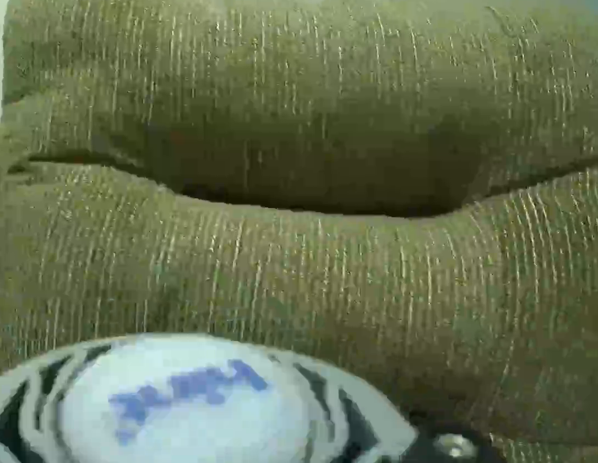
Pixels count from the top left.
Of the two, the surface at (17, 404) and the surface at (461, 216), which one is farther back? the surface at (461, 216)
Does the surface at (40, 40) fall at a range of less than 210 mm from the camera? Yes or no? no
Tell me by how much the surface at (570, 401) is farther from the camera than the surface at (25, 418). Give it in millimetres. around 412 mm
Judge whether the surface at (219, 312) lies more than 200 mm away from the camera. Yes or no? yes
